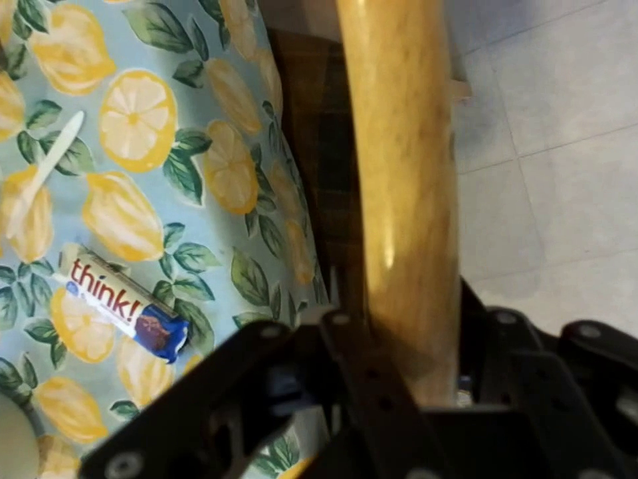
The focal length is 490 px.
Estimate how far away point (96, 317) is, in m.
0.450
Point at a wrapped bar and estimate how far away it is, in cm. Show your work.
Pixel: (126, 303)
Edge pixels: (65, 261), (183, 347)
Size in the image = √((183 - 65)² + (347 - 261)²) = 146 px
True size ≈ 13.0 cm
Distance = focal length × true size / size in the image = 490 × 13.0 / 146 = 43.6 cm
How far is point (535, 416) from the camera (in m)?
0.086
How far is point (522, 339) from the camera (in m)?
0.118
